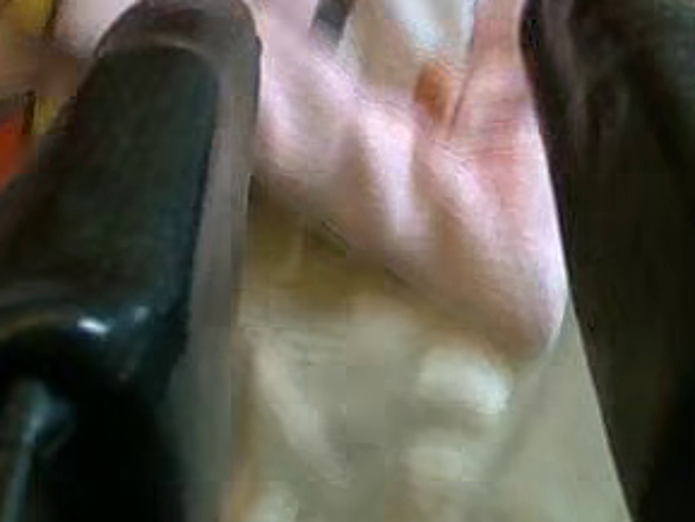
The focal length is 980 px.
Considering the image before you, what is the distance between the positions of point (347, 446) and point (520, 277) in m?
0.066

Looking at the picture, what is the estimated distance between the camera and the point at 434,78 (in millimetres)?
281

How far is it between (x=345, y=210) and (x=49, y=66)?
0.329 ft

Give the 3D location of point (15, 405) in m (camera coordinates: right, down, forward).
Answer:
(-0.023, 0.010, 0.068)

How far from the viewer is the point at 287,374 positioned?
28.1 cm

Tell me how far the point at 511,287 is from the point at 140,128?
213 mm

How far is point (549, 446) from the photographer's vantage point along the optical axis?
0.862 feet

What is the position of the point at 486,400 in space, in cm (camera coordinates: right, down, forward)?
(3.8, 3.7, 27.0)

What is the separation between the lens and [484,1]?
28.9 centimetres

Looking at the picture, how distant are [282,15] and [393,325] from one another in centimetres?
9.5

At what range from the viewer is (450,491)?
262 mm

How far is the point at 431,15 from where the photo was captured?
0.284m

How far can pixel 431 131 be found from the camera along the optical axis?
10.93 inches

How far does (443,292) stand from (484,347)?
1.9cm

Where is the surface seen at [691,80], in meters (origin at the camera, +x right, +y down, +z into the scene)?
(0.025, -0.013, 0.068)

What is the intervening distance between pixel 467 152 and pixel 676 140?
0.701ft

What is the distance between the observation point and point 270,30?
0.271m

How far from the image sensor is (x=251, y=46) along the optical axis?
0.295ft
